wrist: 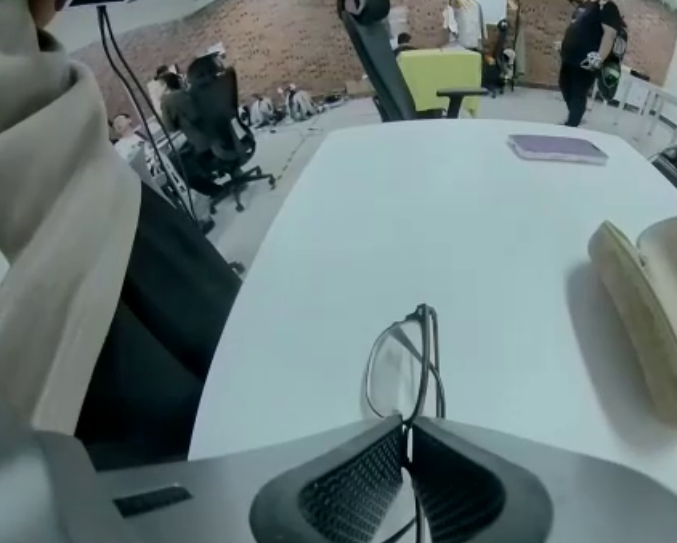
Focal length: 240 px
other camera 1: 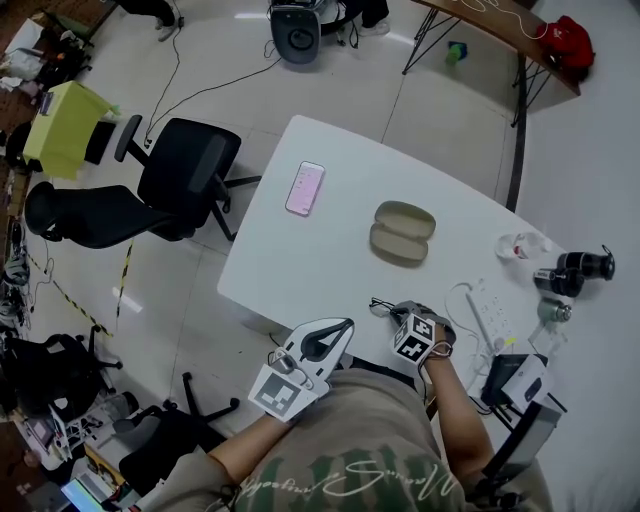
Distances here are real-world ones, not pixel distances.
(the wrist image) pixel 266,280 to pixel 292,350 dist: 8.4 centimetres
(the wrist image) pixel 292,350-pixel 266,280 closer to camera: Pixel 292,350
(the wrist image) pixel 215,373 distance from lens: 19.3 centimetres
